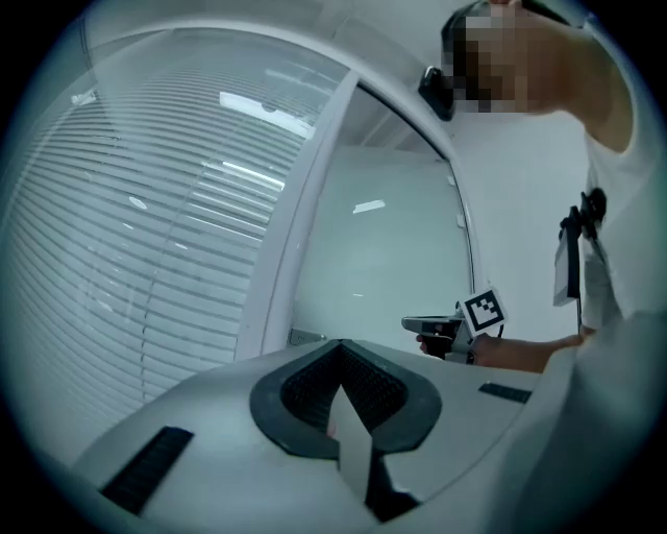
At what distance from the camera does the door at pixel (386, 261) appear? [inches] I'd say 28.9 inches.
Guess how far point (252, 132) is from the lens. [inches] Somewhere near 9.8 inches.
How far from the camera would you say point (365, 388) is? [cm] Somewhere near 7.5 centimetres.
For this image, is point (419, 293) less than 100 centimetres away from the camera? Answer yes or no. yes
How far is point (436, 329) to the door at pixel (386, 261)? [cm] It's about 50.7 centimetres.
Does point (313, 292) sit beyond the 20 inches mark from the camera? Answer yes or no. yes
